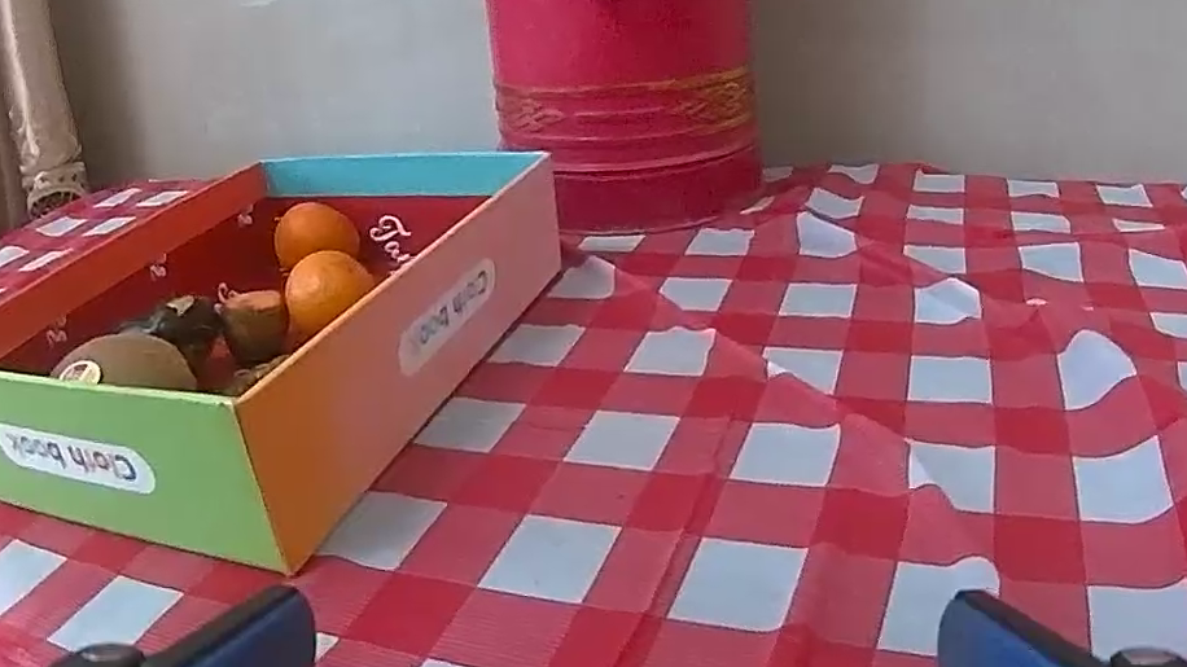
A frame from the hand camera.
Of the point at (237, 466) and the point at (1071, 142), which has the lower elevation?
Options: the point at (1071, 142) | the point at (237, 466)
the point at (1071, 142)
